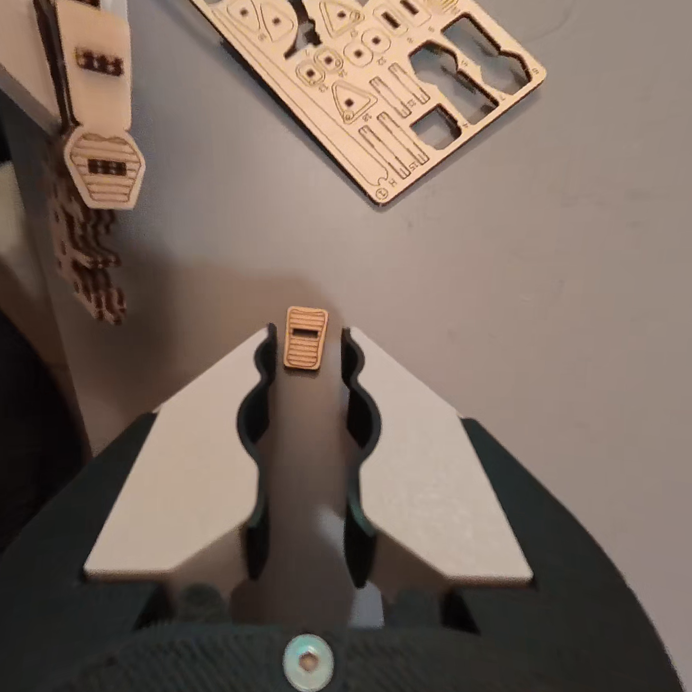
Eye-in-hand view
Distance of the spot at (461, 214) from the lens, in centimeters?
17.5 centimeters
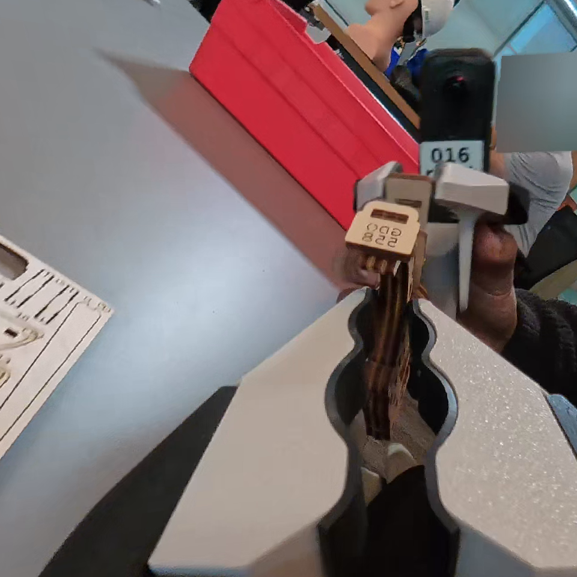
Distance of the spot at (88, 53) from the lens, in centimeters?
40.7 centimeters
